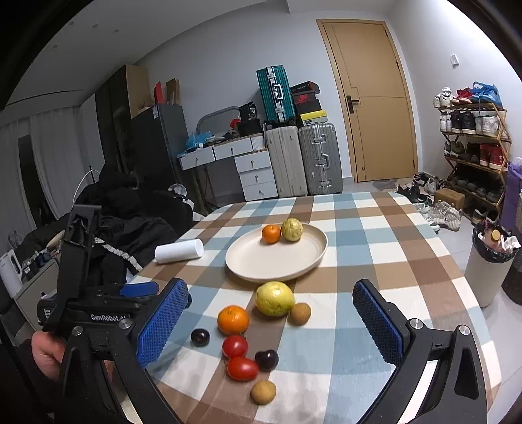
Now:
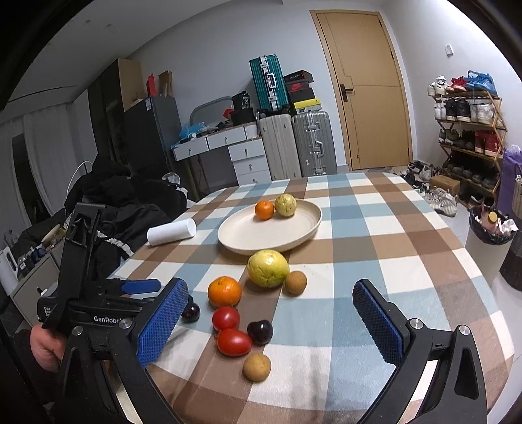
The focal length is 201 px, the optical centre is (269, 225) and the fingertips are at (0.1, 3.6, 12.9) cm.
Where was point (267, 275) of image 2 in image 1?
[274, 307]
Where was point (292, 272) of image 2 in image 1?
[298, 304]
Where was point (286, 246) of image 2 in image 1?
[292, 275]
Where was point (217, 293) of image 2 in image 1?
[226, 322]
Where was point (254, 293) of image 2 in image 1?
[261, 321]
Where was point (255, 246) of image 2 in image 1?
[262, 275]
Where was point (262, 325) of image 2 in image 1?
[268, 354]
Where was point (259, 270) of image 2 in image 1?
[267, 302]
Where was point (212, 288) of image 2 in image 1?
[222, 317]
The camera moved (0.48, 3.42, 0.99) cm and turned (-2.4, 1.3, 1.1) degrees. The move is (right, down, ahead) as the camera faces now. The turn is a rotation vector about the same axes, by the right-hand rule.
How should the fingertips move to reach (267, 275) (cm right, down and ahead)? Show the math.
In image 1: (274, 307)
Lens distortion: too large to triangulate
Estimated depth: about 23.8 cm
Right of the camera: about -0.3 cm
Down from the camera: about 6.1 cm
Offset = (right, down, depth) - fingertips = (-0.3, 6.1, 23.8) - (0.1, 3.6, 12.9) = (-0.4, 2.5, 10.9) cm
If I closed now, would that point be between the fingertips? no
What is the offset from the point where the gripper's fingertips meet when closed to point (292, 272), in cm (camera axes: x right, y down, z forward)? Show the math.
In image 1: (298, 304)
Lens distortion: too large to triangulate
Estimated depth: about 24.2 cm
Right of the camera = (x - centre x) * depth / focal length = (292 - 269) * 24.2 / 201 = 2.8 cm
Down from the camera = (y - centre y) * depth / focal length = (272 - 225) * 24.2 / 201 = 5.7 cm
Offset = (right, down, depth) - fingertips = (2.8, 5.7, 24.2) - (0.1, 3.6, 12.9) = (2.7, 2.1, 11.3) cm
If I closed now, would that point be between the fingertips? no
